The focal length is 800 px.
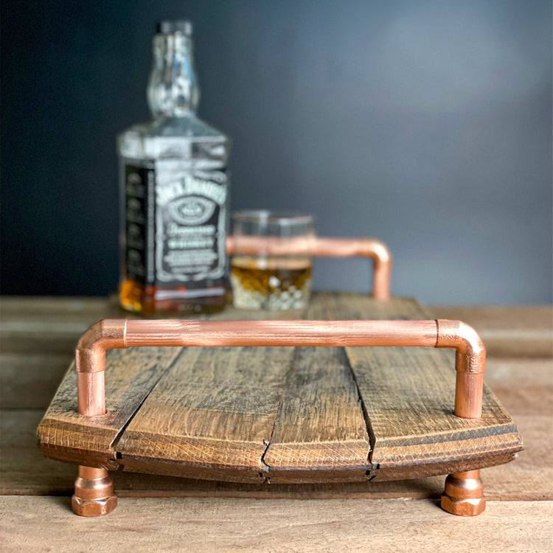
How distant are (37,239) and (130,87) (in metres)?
0.33

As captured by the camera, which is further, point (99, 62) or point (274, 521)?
point (99, 62)

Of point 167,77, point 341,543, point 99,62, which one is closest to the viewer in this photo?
point 341,543

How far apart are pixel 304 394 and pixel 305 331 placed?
11 centimetres

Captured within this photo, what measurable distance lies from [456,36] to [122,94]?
60 cm

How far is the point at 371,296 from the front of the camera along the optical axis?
44.0 inches

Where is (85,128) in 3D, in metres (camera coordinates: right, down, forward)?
(-0.34, -0.26, 1.42)

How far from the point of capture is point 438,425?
62cm

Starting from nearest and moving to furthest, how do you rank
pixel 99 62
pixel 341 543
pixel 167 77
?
1. pixel 341 543
2. pixel 167 77
3. pixel 99 62

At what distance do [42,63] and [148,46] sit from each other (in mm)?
190

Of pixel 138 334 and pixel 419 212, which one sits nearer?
pixel 138 334

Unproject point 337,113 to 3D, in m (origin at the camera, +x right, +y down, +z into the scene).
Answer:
(0.11, -0.29, 1.43)

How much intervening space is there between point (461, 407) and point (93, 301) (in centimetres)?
82

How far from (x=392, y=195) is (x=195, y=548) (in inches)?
39.1

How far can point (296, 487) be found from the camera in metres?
0.68

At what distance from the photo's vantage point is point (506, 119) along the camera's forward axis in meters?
1.45

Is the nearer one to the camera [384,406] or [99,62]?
[384,406]

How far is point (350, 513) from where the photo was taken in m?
0.64

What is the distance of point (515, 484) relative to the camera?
0.69 meters

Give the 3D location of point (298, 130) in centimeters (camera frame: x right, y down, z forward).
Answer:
(4, -27, 144)

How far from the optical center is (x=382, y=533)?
61cm

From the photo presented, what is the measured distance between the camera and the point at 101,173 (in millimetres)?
1438

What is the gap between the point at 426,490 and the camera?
669mm
